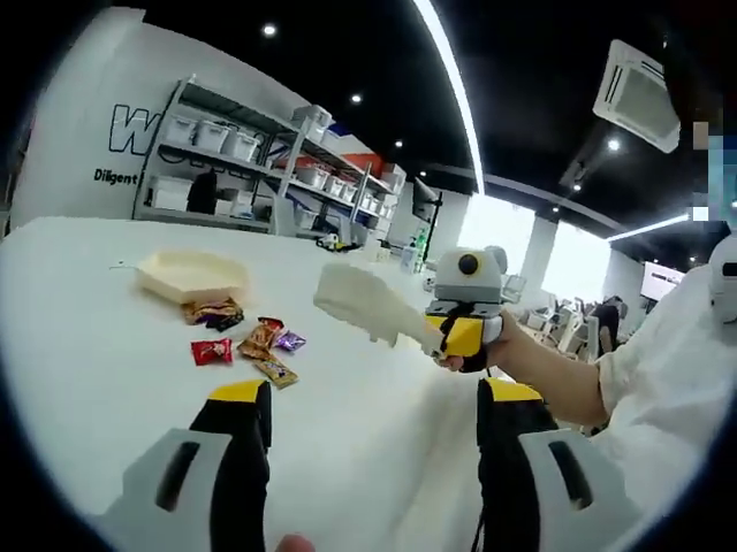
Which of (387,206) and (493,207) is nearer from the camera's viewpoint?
(387,206)

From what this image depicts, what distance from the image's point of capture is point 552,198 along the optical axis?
12.403ft

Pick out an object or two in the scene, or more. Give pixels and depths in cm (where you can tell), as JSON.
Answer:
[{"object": "white table", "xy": [92, 380]}, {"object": "cream tray", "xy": [190, 276], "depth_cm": 33.3}]

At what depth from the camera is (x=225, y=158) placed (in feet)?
5.305

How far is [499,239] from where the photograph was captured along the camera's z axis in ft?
16.128

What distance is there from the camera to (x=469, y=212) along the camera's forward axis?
17.114 feet

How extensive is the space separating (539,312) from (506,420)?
5.485 m

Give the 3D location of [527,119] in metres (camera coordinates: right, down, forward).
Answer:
(1.963, -1.990, 2.138)

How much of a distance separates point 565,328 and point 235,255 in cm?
476.8

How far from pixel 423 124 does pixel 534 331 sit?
4287mm

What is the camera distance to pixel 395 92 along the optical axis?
101.76 inches

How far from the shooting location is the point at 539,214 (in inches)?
179.50

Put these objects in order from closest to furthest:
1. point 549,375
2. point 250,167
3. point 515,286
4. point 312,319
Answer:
point 549,375 → point 312,319 → point 250,167 → point 515,286

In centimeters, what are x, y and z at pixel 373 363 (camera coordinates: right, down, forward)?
(0.0, 11.1, 29.1)

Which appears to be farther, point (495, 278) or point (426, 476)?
point (495, 278)

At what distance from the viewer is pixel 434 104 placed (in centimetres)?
261.3

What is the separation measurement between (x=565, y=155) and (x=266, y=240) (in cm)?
394.9

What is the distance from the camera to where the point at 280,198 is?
1.784m
